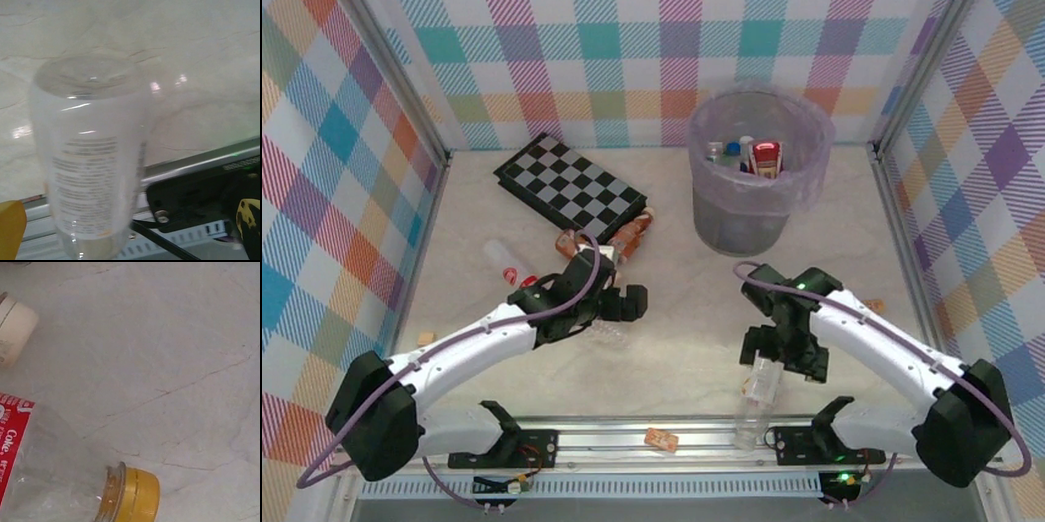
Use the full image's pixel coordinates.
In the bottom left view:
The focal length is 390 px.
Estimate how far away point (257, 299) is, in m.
0.251
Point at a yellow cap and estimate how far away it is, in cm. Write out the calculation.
Pixel: (132, 500)
Endpoints: (120, 499), (157, 508)
Size in the image = √((157 − 120)² + (508 − 499)²) = 38 px
Actual size ≈ 1.6 cm
Distance = focal length × actual size / size in the image = 390 × 1.6 / 38 = 16.4 cm
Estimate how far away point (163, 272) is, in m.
0.236
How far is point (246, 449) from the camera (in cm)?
22.9
